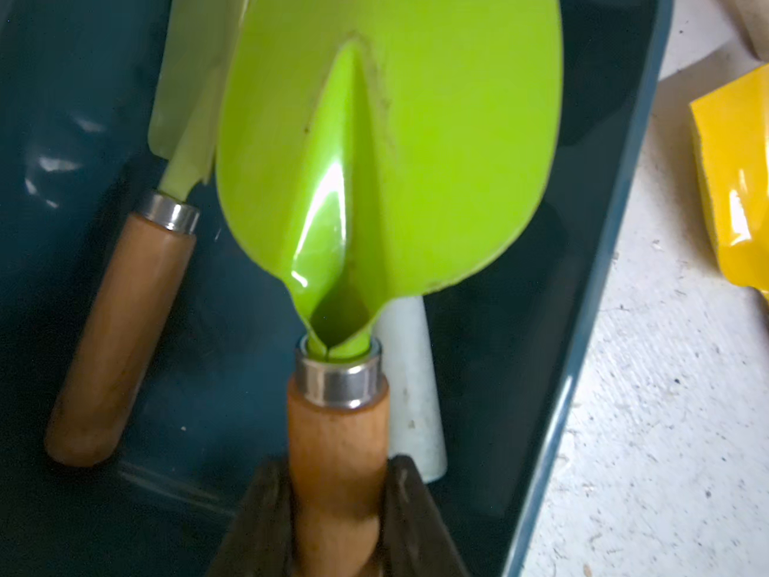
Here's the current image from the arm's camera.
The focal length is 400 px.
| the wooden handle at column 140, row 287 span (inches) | 3.2 |
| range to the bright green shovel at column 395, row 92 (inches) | 2.9 |
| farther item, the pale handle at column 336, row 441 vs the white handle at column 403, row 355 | white handle |
